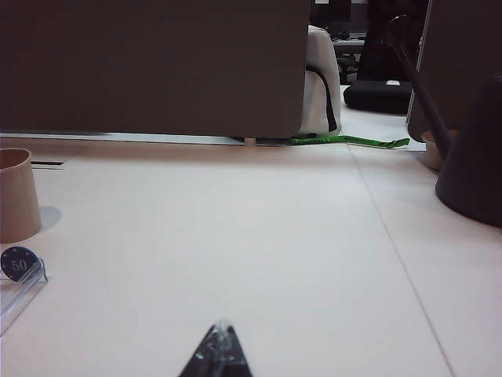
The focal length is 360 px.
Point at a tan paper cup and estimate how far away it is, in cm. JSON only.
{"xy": [20, 212], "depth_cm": 40.6}
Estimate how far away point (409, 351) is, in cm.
28.5
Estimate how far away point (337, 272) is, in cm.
37.2
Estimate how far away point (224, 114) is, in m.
0.701
